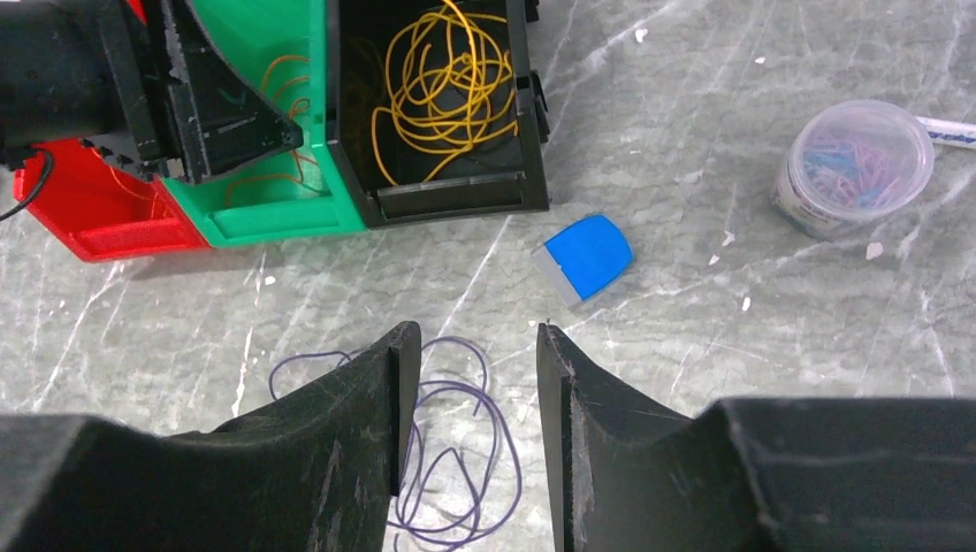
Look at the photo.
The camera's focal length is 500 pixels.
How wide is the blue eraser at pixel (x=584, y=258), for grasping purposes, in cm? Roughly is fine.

About 5 cm.

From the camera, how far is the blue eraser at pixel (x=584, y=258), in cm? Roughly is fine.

Its depth is about 30 cm.

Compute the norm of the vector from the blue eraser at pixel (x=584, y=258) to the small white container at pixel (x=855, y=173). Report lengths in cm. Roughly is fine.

It comes to 14 cm.

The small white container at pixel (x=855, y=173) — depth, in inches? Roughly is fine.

Its depth is about 10 in.

